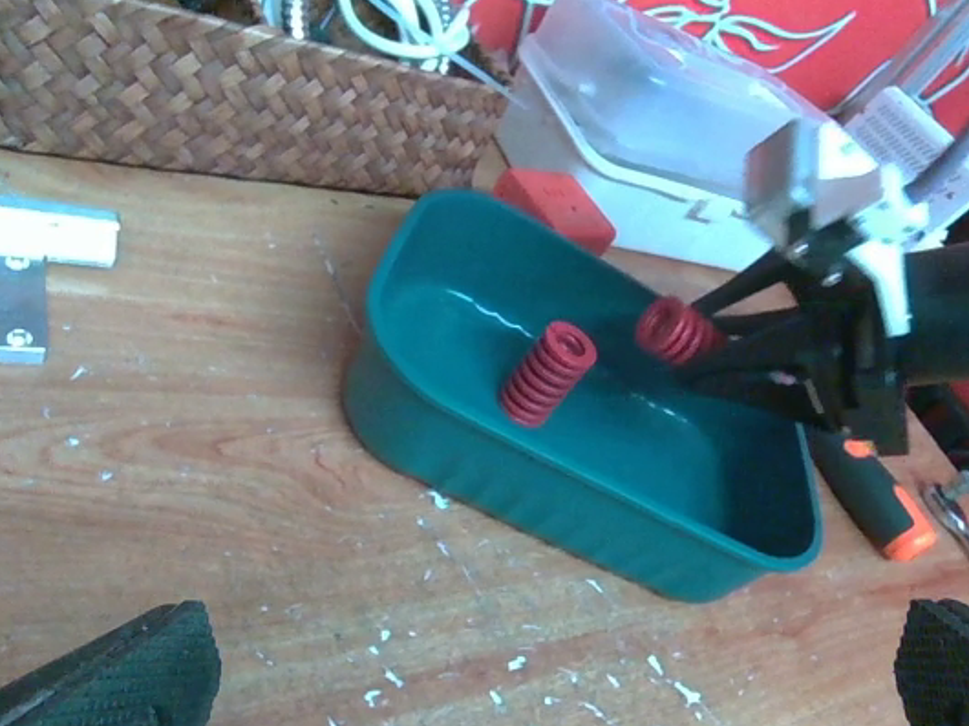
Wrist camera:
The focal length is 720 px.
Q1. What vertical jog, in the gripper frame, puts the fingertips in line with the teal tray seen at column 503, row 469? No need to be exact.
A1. It's 0.09 meters down in the gripper's frame.

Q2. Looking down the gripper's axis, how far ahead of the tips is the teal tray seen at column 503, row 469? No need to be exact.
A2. Roughly 0.18 meters ahead of the tips.

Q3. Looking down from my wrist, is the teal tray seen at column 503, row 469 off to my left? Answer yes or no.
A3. Yes

